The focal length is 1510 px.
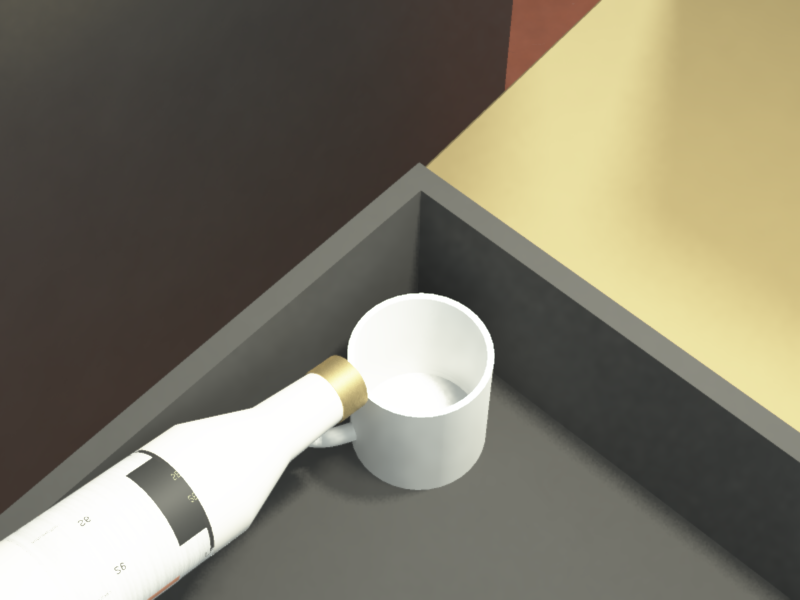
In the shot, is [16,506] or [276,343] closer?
[16,506]

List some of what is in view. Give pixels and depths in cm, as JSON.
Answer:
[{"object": "bottle", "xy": [174, 497], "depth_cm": 67.0}]

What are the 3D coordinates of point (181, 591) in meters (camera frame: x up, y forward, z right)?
(-0.152, 0.789, -0.114)

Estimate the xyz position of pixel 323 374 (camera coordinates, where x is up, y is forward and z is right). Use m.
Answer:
(-0.037, 0.748, -0.038)

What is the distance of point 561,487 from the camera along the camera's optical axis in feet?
2.71

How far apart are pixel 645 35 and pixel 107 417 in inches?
19.43

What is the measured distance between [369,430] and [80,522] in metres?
0.19

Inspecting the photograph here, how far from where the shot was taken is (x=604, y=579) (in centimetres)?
79.5

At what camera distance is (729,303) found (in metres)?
0.90

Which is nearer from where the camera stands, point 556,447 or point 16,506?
point 16,506

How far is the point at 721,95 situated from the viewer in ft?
3.26

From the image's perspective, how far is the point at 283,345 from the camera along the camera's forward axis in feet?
2.54

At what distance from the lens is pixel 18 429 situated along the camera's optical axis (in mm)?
1063

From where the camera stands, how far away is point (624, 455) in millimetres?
819

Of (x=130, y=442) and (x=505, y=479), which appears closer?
(x=130, y=442)

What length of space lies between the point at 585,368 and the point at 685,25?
1.124 feet

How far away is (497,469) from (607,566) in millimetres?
80

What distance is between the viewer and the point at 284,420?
72.4 centimetres
